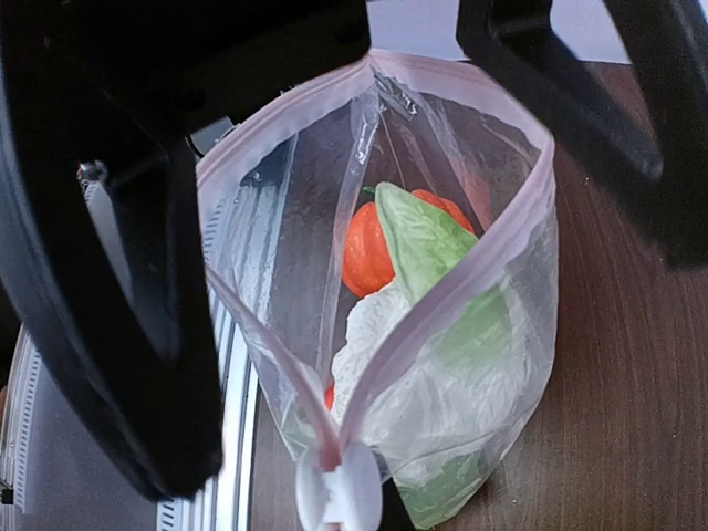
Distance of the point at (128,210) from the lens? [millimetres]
60 mm, roughly.

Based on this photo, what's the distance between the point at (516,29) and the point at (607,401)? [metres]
It's about 0.383 m.

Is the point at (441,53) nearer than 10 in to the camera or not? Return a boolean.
false

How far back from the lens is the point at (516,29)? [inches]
Around 2.6 in.

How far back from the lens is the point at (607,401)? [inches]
The camera is 12.2 in from the point at (607,401).

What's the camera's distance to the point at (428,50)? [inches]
The camera is 23.2 in from the point at (428,50).

